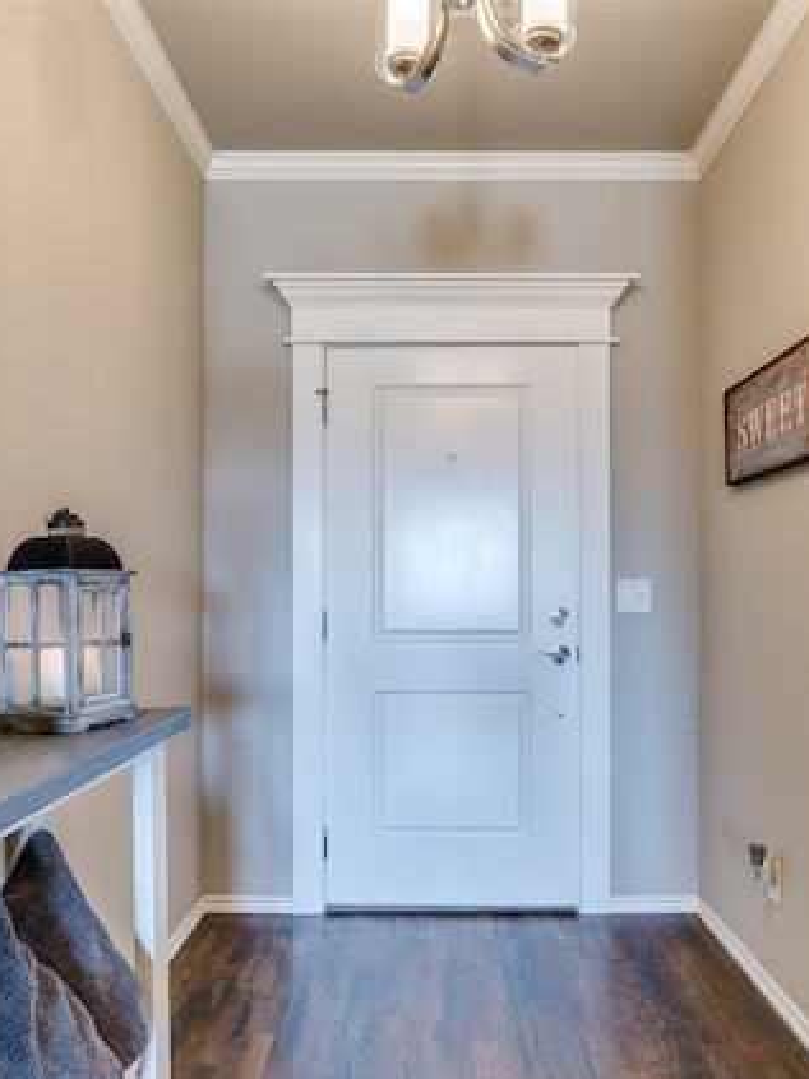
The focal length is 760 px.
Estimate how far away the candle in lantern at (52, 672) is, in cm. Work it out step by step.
Endpoints: (51, 646), (52, 706)
Actual size: about 10.3 cm
Size in pixels = sqrt((52 - 51)^2 + (706 - 646)^2) = 60 px
Distance = focal length * actual size / size in pixels = 760 * 10.3 / 60 = 130.5 cm
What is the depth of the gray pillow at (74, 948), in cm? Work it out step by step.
Endpoints: (17, 855), (136, 1059)
Actual size: about 37.4 cm
Size in pixels = sqrt((136 - 17)^2 + (1059 - 855)^2) = 236 px
Distance = focal length * actual size / size in pixels = 760 * 37.4 / 236 = 120.4 cm
